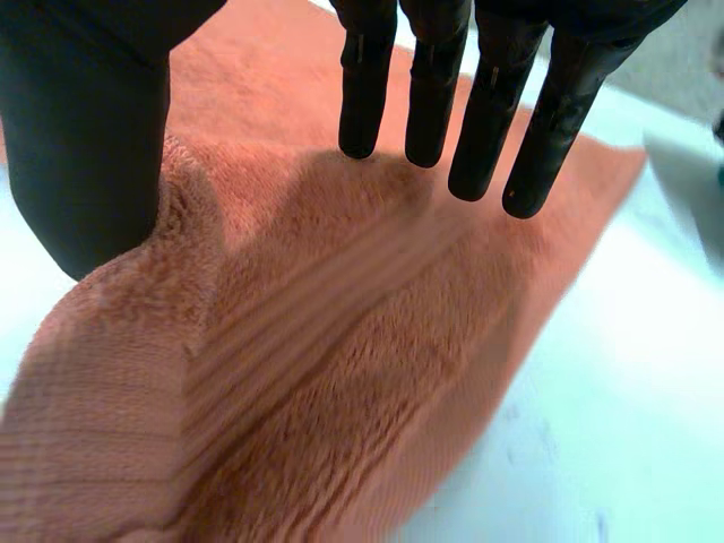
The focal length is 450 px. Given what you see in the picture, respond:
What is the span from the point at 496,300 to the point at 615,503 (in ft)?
0.216

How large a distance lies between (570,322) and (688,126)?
1.580 feet

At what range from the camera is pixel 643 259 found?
0.224 meters

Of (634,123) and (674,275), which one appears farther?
(634,123)

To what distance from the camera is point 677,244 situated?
0.247 meters

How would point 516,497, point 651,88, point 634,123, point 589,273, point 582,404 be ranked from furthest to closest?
1. point 651,88
2. point 634,123
3. point 589,273
4. point 582,404
5. point 516,497

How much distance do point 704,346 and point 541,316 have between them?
3.26 inches

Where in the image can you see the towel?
[339,375]

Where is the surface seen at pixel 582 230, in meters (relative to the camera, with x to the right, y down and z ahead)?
(0.108, -0.018, 0.214)

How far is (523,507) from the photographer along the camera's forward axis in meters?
0.111

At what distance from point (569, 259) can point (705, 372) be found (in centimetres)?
6.5

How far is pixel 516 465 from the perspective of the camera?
11.9 centimetres

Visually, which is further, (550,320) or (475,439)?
(550,320)

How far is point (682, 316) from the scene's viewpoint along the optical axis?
195 millimetres

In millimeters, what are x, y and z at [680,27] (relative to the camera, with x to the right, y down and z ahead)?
(369, -275, 506)

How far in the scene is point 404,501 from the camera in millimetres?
96

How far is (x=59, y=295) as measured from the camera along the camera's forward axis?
0.121 meters

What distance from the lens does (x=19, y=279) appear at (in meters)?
0.120
